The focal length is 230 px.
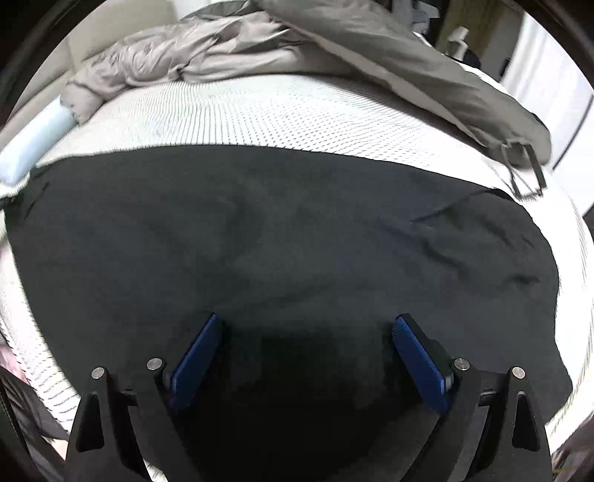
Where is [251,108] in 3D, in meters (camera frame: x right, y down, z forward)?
(-0.084, -0.236, 0.316)

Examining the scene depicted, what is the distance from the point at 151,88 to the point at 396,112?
0.72 m

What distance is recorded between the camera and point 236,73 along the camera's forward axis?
463mm

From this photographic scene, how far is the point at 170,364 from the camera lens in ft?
0.23

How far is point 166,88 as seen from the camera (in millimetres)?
458

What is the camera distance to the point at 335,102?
0.33 m

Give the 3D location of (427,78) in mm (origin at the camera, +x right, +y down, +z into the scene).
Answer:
(248, -348, 308)

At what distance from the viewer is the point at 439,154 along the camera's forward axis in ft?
0.85

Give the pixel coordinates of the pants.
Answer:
(282, 241)

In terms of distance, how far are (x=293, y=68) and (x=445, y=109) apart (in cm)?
40.4

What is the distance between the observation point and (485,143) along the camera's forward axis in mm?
324

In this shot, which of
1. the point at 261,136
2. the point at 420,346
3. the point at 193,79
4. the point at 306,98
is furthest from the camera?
the point at 193,79

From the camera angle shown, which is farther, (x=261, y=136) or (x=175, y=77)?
(x=175, y=77)

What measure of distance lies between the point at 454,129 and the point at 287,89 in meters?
0.34

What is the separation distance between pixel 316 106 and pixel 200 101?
0.817ft

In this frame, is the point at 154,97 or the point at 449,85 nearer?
the point at 449,85

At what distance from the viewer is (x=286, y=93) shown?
357 millimetres

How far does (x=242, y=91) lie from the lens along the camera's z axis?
14.95 inches
